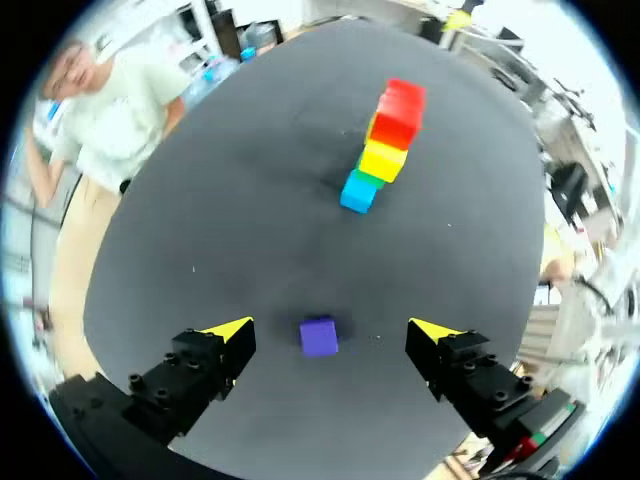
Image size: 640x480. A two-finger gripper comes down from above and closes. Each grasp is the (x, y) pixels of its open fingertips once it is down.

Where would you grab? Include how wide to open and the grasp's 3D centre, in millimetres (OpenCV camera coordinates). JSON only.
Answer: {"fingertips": [[360, 120], [420, 145]], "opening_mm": 55, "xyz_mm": [51, -94, 152]}

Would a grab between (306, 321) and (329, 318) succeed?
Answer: No

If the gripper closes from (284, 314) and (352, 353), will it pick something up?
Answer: Yes

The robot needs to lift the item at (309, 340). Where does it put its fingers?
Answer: [[292, 337], [346, 330]]

